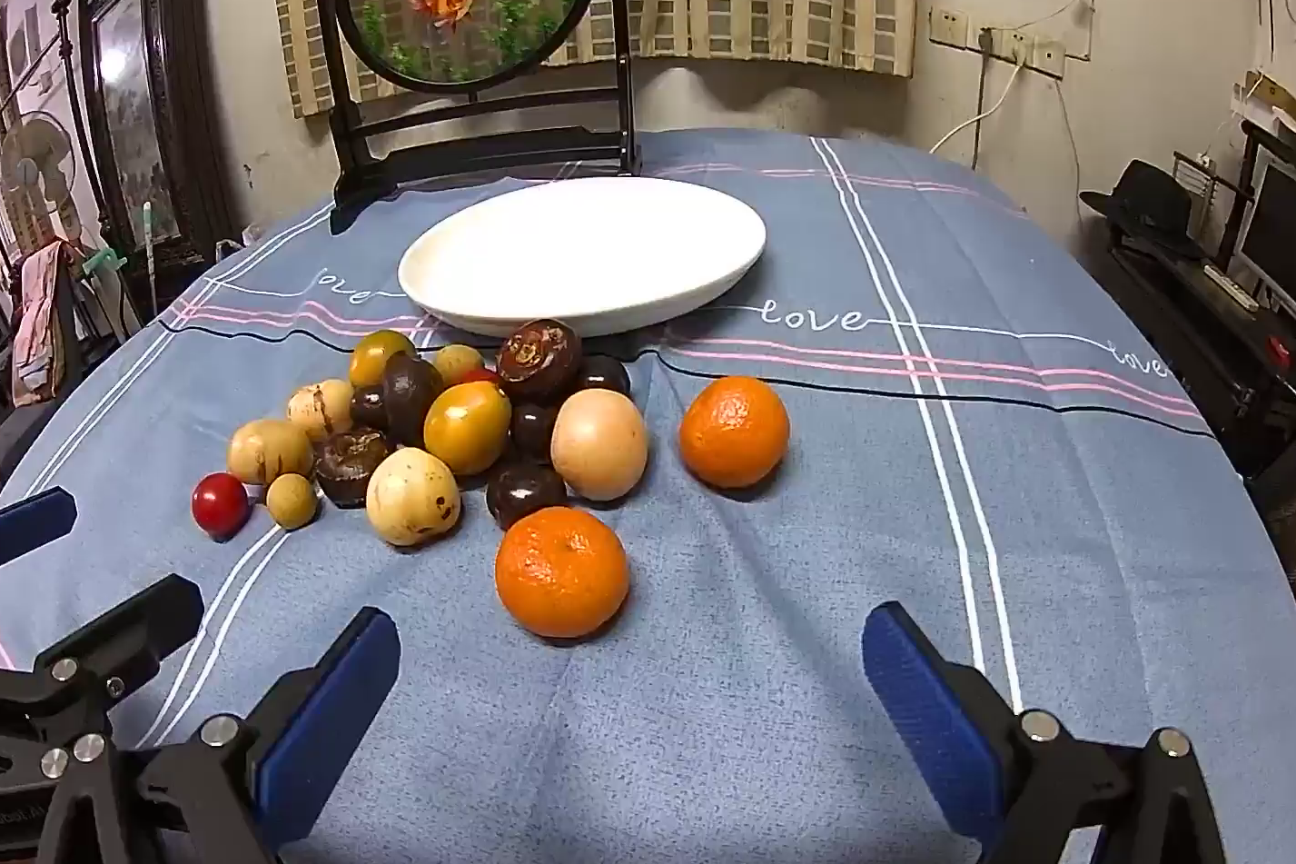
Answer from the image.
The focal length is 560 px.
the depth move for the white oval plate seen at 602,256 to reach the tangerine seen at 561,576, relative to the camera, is closer
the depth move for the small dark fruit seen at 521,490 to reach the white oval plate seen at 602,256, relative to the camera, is farther
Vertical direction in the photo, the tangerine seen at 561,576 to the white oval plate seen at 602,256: up.
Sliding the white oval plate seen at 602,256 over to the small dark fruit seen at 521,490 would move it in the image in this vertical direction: down.
